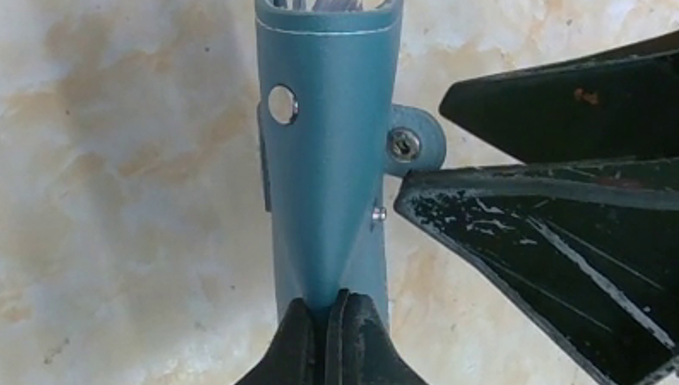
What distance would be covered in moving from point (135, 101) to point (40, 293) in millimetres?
64

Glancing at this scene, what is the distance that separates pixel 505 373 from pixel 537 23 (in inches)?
6.41

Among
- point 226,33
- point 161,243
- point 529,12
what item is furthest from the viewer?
point 529,12

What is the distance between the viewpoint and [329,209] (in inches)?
5.15

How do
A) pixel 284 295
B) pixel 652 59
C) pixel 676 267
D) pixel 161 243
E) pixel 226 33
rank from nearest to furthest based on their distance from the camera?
pixel 284 295 < pixel 676 267 < pixel 652 59 < pixel 161 243 < pixel 226 33

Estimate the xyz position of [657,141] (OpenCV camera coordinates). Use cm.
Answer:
(9.3, -1.5, 21.7)

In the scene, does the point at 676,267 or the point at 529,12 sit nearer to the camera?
the point at 676,267

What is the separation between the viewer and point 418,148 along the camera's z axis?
195 millimetres

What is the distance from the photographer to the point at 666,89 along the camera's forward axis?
20.7cm

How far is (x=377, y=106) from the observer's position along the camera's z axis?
13.2cm

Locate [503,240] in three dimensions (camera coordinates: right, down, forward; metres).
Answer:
(0.043, 0.013, 0.194)

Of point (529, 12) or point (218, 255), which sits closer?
point (218, 255)

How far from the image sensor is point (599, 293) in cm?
19.0

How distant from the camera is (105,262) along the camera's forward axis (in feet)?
0.71

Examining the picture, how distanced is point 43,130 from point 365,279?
0.11 m

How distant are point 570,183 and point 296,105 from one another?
8.1 centimetres

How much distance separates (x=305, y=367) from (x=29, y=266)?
0.422 ft

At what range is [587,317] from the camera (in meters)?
0.20

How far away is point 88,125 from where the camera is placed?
217 millimetres

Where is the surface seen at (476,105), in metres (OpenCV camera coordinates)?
(0.042, -0.027, 0.230)

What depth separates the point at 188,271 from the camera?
23.3 centimetres

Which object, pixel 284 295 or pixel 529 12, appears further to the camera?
pixel 529 12

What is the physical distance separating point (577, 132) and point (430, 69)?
9.3cm
